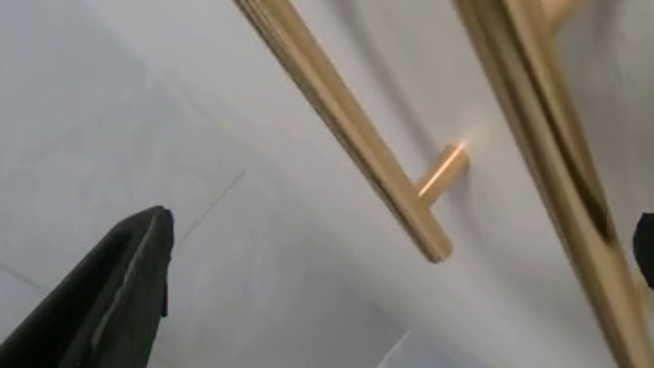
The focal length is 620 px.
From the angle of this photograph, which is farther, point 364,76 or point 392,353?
point 392,353

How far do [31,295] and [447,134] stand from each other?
1.558 ft

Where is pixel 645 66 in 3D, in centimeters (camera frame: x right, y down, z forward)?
(5.8, -2.1, 11.1)

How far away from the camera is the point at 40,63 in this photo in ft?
1.61

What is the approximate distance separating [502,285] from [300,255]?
421 millimetres

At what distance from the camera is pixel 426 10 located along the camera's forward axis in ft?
0.49

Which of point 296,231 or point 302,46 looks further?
point 296,231

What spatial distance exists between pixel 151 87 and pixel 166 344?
272 millimetres

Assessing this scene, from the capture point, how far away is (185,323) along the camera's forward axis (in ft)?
2.13

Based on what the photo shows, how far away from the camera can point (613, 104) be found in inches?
4.95

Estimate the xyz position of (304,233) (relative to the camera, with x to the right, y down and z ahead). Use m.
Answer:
(-0.025, 0.056, 0.689)

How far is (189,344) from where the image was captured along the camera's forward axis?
66.2cm

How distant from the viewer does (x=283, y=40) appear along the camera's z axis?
147mm

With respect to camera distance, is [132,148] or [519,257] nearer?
[519,257]

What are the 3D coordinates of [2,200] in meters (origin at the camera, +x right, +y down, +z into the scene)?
(-0.259, 0.015, 0.510)

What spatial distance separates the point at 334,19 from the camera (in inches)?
7.55

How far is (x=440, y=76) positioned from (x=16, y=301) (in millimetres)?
496

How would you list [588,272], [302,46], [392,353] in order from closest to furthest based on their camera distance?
[588,272]
[302,46]
[392,353]

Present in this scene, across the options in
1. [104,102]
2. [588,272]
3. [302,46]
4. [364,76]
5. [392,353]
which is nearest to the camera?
[588,272]

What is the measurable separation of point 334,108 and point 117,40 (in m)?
0.40

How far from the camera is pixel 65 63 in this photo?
50.0 cm

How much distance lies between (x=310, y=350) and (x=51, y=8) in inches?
18.83

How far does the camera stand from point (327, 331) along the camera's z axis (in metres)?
0.77
